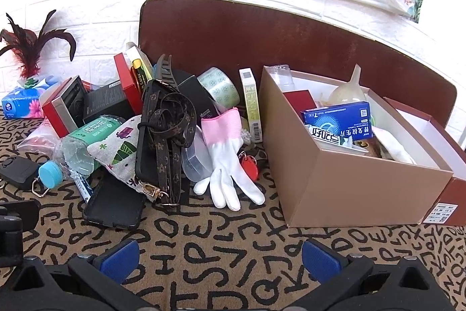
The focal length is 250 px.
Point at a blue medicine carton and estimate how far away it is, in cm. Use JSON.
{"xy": [337, 120], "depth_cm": 33.4}
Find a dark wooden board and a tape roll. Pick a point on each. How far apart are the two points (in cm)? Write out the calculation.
Dark wooden board: at (282, 37), depth ≈ 44.0 cm
Tape roll: at (220, 87), depth ≈ 43.0 cm
Difference across the image ≈ 17.6 cm
Depth difference = 44.0 - 43.0 = 1.0 cm
Straight-line distance = √(difference across the image² + depth difference²) = √(17.6² + 1.0²) = 17.6 cm
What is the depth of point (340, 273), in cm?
7.5
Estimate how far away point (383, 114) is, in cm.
43.7
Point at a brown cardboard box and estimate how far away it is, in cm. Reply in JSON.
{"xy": [349, 184], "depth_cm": 26.1}
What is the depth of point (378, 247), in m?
0.290
